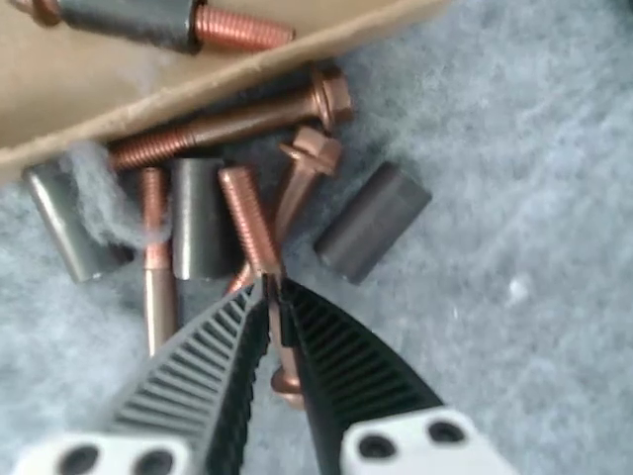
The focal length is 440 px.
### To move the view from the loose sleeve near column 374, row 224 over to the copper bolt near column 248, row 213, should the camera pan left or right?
left

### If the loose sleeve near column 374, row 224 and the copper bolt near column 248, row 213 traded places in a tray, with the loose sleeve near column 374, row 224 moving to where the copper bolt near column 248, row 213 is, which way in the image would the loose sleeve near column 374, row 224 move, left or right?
left

